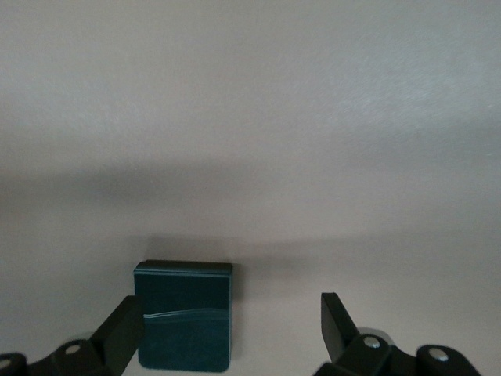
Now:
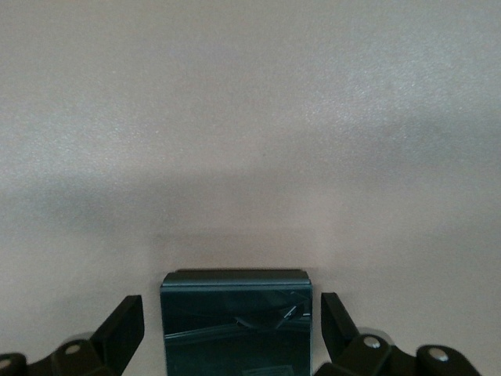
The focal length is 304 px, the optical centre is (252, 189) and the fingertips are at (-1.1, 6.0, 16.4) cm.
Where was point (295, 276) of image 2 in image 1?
[222, 267]
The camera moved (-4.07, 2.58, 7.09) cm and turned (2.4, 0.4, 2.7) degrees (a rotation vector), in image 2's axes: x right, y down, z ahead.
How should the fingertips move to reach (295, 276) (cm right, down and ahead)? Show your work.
Same point in image 1: (222, 267)
Lens distortion: small
Without the rotation = (222, 267) rotated by (-2.4, -0.4, -2.7) degrees = (224, 282)
Parallax in x = 224 - 295 = -71 px
Pixels from centre = 224 - 252 = -28 px
Depth = (focal length · move right - pixels from centre · move ahead) / parallax = (304 · (-4.07) - (-28) · 7.09) / (-71) = (-1237.28 - (-198.52)) / (-71) = -1038.76 / (-71) = 14.6 cm
Right of the camera = (x - centre x) · depth / focal length = (295 - 252) · 14.6 / 304 = 2.1 cm
Down from the camera = (y - centre y) · depth / focal length = (276 - 189) · 14.6 / 304 = 4.2 cm
Offset = (right, down, depth) - fingertips = (2.1, 4.2, 14.6) - (-1.1, 6.0, 16.4) = (3.2, -1.8, -1.8) cm
Is that point where the fingertips would close? no
